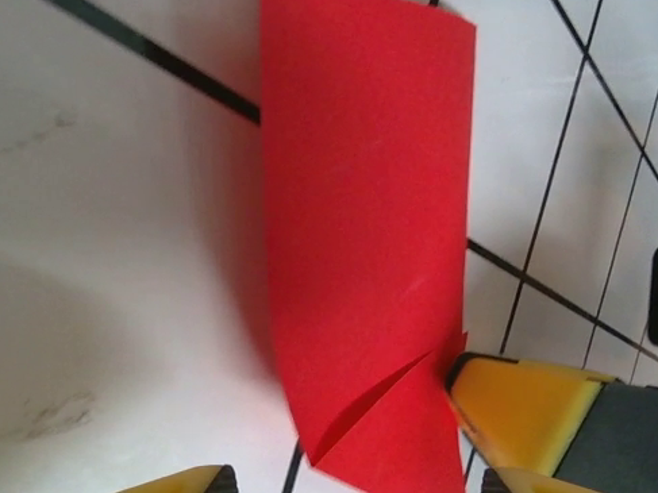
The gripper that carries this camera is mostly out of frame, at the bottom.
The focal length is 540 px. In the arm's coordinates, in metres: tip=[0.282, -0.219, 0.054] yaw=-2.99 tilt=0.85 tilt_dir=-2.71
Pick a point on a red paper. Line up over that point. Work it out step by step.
Red paper: at (368, 73)
Where the gripper would land: (213, 410)
Error right in the picture ≈ 0.043 m
Error up in the picture ≈ 0.076 m
Picture right, in the arm's axes = (cos(yaw), sin(yaw)) = (cos(-2.99), sin(-2.99)) = (-0.989, -0.151)
Picture up, in the arm's axes = (-sin(yaw), cos(yaw)) = (0.151, -0.989)
Move = error right * picture right + error up * picture up = 0.043 * (-0.989, -0.151) + 0.076 * (0.151, -0.989) = (-0.031, -0.082) m
Goal = tip + move = (0.282, -0.219) + (-0.031, -0.082) = (0.251, -0.301) m
Distance to move = sqrt((-0.031)^2 + (-0.082)^2) = 0.088 m
Lined up to begin with (within 0.02 m)? 0.088 >= 0.02, so no
